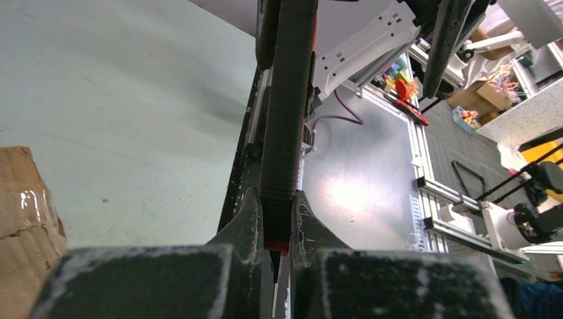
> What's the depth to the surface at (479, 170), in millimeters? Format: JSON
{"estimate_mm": 2915}
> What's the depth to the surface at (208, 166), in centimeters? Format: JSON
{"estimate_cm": 50.4}
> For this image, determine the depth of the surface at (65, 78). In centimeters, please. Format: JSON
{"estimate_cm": 44.6}
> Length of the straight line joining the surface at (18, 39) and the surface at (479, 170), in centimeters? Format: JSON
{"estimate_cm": 347.8}
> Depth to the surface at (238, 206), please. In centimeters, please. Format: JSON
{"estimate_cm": 49.3}
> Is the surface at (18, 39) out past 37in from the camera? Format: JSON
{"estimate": false}
